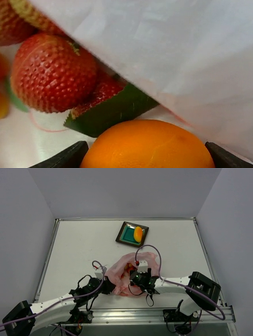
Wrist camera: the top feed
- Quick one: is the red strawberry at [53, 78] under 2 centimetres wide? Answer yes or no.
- no
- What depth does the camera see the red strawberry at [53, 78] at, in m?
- ~0.10 metres
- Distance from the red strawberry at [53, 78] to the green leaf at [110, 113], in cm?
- ~3 centimetres
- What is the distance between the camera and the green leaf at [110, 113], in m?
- ~0.12 metres
